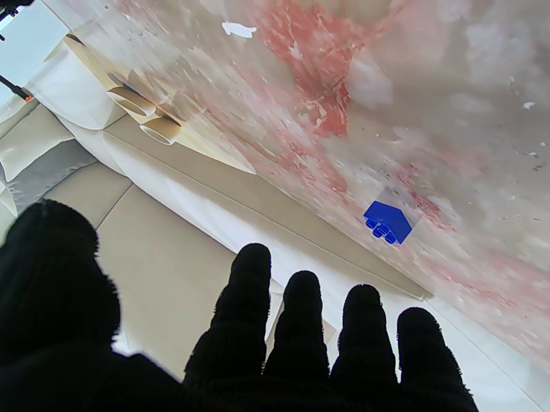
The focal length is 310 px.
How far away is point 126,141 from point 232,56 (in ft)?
1.690

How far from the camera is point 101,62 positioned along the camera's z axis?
0.768 m

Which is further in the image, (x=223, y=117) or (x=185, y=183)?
(x=185, y=183)

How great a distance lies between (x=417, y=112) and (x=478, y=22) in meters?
0.056

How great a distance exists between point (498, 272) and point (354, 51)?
199mm

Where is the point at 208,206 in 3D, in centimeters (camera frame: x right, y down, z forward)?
(-11.7, 0.1, 55.5)

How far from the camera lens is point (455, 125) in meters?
0.149

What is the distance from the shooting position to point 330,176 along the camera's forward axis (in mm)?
315

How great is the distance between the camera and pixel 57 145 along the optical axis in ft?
2.480

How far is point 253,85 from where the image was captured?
267 mm

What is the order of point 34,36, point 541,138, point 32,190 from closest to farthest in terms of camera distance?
point 541,138 < point 32,190 < point 34,36

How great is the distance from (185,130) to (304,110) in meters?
0.463

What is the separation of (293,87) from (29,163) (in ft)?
2.589

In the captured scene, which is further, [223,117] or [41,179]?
[41,179]

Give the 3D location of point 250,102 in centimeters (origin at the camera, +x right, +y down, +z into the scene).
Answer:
(-2.4, -10.0, 30.4)

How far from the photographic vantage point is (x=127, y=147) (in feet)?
2.167

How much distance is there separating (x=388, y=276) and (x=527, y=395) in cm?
20.0

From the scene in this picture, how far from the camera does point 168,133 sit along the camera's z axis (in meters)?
0.670

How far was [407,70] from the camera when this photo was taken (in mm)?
143

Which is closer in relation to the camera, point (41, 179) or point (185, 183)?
point (185, 183)

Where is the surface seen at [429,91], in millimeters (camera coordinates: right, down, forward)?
(71, -53, 143)

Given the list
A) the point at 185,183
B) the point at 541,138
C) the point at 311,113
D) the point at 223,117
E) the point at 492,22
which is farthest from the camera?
the point at 185,183

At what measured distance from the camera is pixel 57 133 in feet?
2.553
